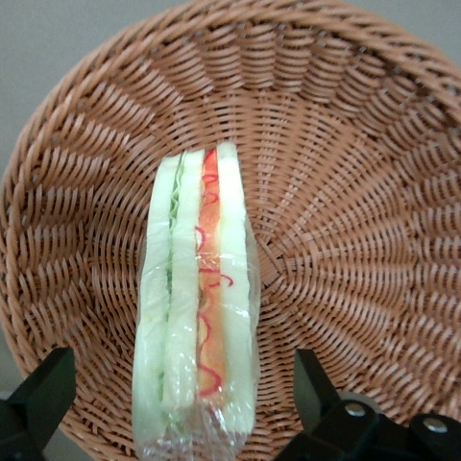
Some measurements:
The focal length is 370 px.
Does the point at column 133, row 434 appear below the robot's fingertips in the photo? yes
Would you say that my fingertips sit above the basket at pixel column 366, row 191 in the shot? no
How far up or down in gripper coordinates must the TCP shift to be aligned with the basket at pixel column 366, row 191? up by 2.6 inches
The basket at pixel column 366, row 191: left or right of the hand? right
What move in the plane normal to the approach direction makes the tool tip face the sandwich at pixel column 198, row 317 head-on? right by 0.2 inches, then up by 0.8 inches
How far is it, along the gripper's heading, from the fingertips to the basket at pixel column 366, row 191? 3.4 inches
